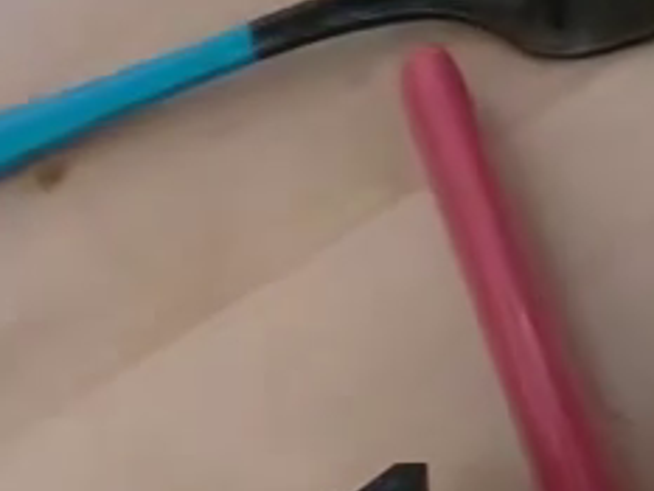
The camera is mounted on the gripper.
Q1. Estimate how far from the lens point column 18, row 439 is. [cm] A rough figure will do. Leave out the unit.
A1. 14

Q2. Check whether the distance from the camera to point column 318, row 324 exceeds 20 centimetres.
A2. Nope.

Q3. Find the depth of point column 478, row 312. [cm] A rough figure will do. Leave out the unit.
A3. 11

